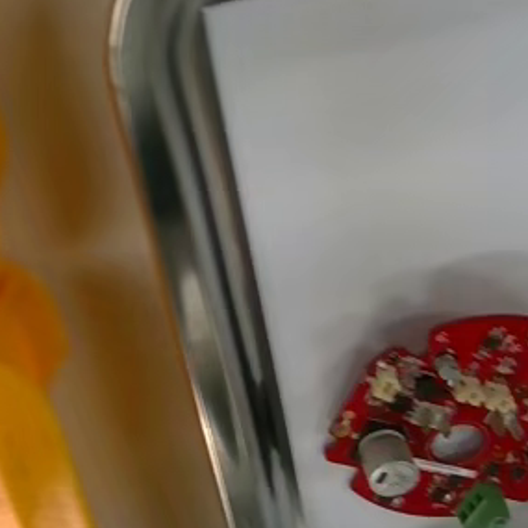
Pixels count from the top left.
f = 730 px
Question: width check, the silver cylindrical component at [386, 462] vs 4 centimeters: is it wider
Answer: no

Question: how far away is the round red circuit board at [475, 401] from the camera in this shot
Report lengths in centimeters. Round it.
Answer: 23 centimeters

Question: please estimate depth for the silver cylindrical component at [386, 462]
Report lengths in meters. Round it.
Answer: 0.23 meters

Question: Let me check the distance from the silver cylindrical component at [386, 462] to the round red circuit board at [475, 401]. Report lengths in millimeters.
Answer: 35 millimeters

